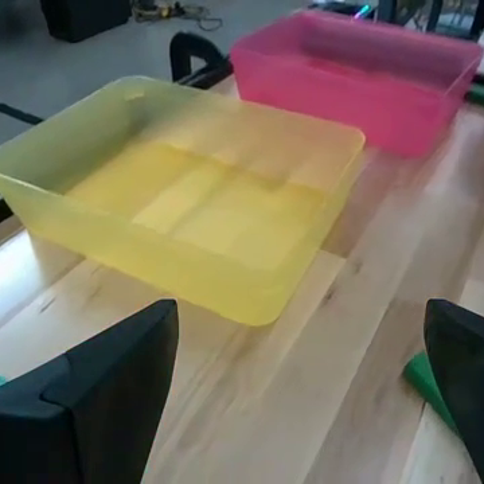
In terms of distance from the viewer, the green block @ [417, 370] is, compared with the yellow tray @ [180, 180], closer.
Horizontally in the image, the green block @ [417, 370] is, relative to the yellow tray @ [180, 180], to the right.
